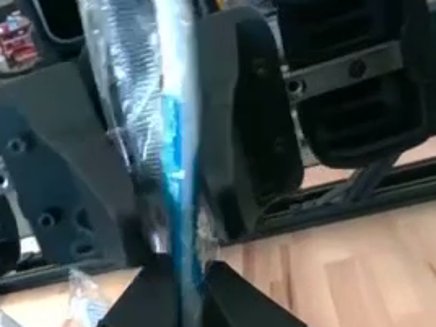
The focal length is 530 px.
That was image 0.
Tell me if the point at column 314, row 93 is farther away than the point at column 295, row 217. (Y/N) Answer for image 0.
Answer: N.
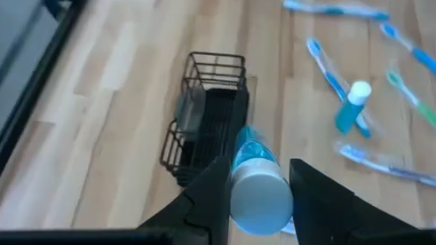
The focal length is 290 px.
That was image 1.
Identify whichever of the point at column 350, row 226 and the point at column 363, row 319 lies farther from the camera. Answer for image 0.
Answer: The point at column 350, row 226.
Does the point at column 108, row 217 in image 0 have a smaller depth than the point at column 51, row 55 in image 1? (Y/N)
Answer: Y.
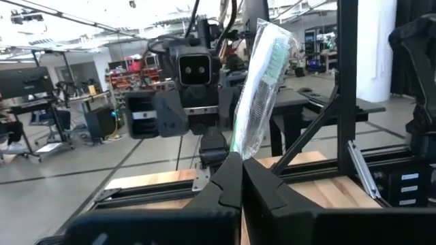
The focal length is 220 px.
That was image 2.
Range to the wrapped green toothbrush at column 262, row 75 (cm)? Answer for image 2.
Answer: 11.9 centimetres.
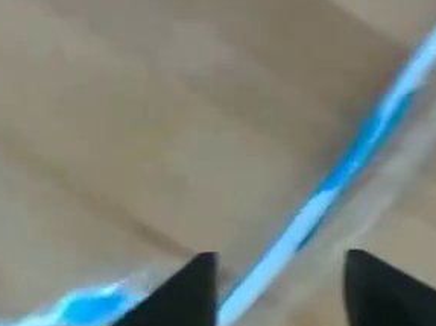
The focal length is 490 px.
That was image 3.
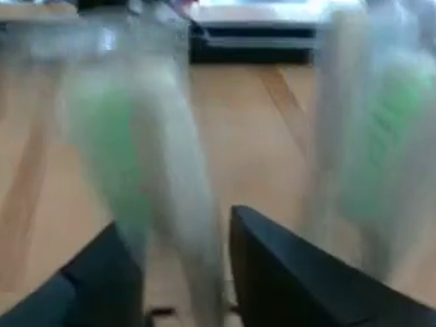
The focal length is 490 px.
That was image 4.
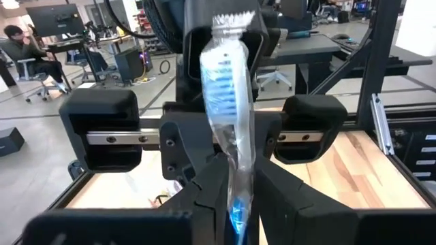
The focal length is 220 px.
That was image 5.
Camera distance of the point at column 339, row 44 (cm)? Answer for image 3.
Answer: 15.2 centimetres.
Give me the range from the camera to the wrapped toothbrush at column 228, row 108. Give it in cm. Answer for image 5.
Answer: 9.6 centimetres.
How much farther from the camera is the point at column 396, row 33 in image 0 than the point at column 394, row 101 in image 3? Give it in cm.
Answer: 2.7 centimetres.
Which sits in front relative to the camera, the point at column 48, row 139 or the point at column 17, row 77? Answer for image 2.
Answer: The point at column 17, row 77.
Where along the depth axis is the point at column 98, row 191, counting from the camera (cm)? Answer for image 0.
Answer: 11.3 centimetres.
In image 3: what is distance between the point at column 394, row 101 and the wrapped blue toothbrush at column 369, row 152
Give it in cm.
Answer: 1.8 centimetres.
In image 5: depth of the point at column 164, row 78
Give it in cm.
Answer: 417.4 centimetres.
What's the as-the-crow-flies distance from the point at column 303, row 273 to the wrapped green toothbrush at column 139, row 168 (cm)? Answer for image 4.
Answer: 3.5 centimetres.
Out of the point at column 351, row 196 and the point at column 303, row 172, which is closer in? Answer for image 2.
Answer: The point at column 351, row 196.
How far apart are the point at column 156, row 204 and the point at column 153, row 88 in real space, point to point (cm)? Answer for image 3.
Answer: 3.9 centimetres.
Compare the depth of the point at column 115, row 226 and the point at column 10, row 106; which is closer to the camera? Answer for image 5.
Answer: The point at column 115, row 226.
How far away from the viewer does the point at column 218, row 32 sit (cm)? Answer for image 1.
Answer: 51.2 centimetres.
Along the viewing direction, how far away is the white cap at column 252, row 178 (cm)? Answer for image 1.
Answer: 9.1 centimetres.
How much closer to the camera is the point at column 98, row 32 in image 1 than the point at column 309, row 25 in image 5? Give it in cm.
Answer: 48.8 centimetres.
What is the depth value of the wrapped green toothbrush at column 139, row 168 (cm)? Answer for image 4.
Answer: 9.1 centimetres.
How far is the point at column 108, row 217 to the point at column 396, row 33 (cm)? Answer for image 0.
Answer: 11.9 centimetres.
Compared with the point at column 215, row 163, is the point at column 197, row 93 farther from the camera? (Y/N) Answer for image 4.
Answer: Y.
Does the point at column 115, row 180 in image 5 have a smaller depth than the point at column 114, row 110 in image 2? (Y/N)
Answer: Y.
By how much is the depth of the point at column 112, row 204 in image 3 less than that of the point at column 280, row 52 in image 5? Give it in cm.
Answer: 72.7 centimetres.
